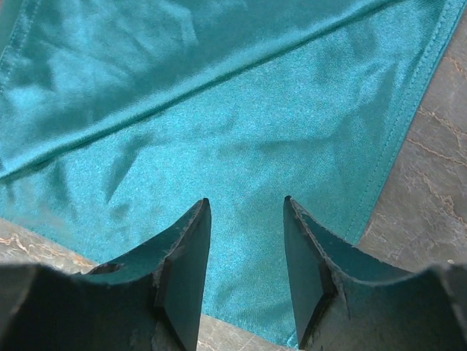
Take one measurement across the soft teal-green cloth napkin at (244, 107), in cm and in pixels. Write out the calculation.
True span ≈ 25.7 cm
Edges: (4, 3), (388, 170)
Apparent span = sqrt((388 - 4)^2 + (170 - 3)^2) = 419 px
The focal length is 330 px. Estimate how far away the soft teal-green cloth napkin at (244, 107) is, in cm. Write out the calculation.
Depth = focal length * true span / apparent span = 330 * 25.7 / 419 = 20.2 cm
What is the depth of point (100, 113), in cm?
20.0
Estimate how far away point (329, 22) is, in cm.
18.1
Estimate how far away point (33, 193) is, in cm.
21.4
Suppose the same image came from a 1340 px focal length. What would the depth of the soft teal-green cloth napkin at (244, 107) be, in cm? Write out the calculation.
Depth = focal length * true span / apparent span = 1340 * 25.7 / 419 = 82.2 cm
